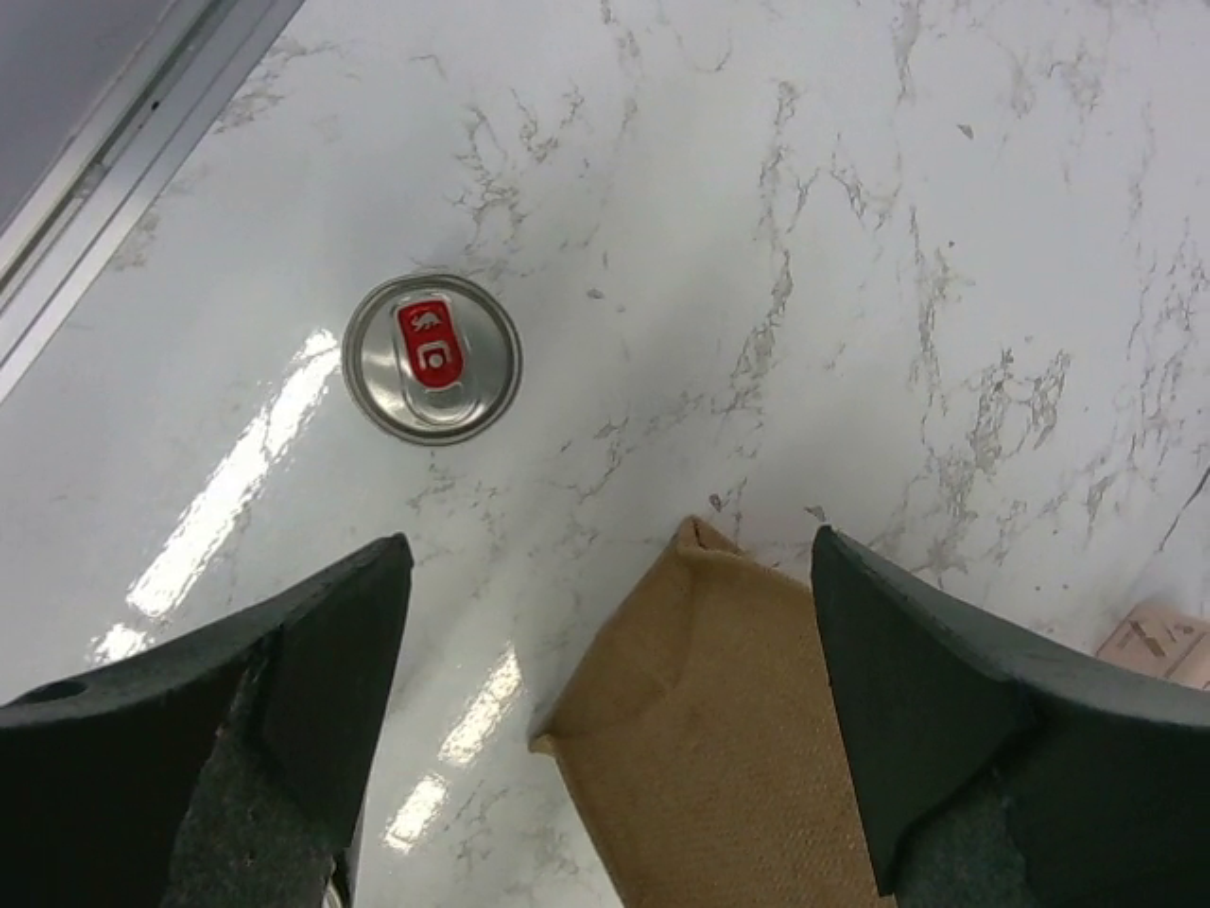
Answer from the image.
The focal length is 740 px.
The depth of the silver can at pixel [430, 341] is 21.3 centimetres.
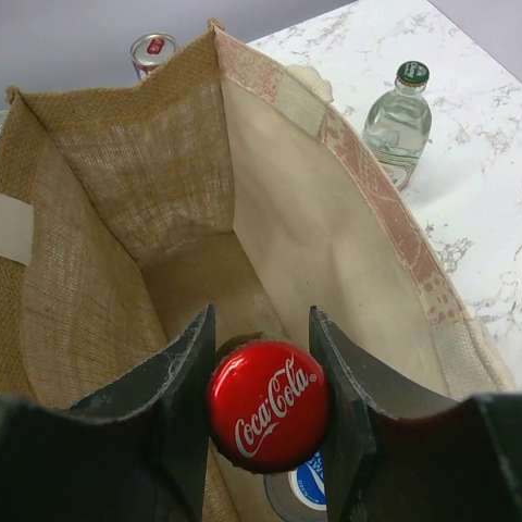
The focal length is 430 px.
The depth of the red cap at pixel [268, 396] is 9.4 centimetres.
